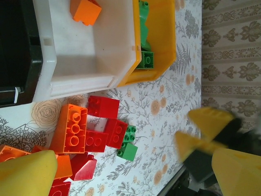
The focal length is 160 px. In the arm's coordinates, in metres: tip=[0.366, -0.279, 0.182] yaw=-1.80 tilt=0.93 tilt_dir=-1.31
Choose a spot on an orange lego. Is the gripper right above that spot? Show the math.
Orange lego: at (85, 9)
Spot straight below the gripper: (35, 121)
Offset right in the image ≈ 0.057 m
Offset up in the image ≈ 0.147 m
Image right, in the arm's axes = (cos(yaw), sin(yaw)) = (cos(-1.80), sin(-1.80)) = (-0.227, -0.974)
Image up, in the arm's axes = (-sin(yaw), cos(yaw)) = (0.974, -0.227)
Move = offset right · image right + offset up · image up = 0.057 · (-0.227, -0.974) + 0.147 · (0.974, -0.227) = (0.130, -0.089) m
Target = tip + move = (0.366, -0.279) + (0.130, -0.089) = (0.496, -0.368) m
Length of the move = √(0.130² + (-0.089)²) = 0.158 m
Lined up (within 0.02 m)? 0.158 ≥ 0.02, so no
